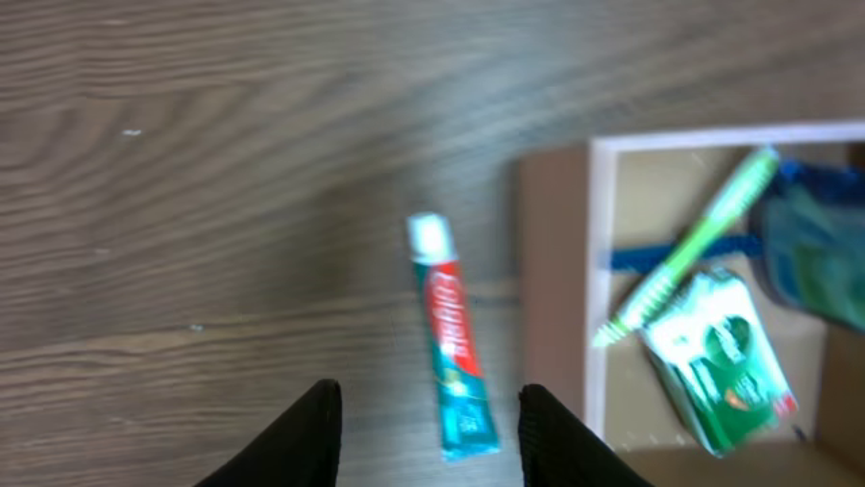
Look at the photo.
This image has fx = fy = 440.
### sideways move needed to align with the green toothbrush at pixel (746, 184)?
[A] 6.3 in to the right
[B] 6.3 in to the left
[A]

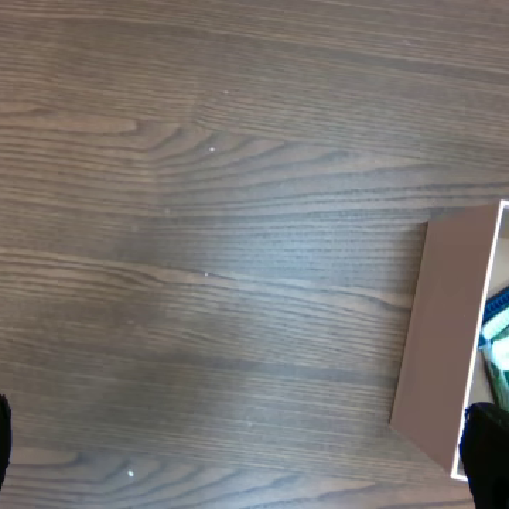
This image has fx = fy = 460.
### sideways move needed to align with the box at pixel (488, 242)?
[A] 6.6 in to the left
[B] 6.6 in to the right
[B]

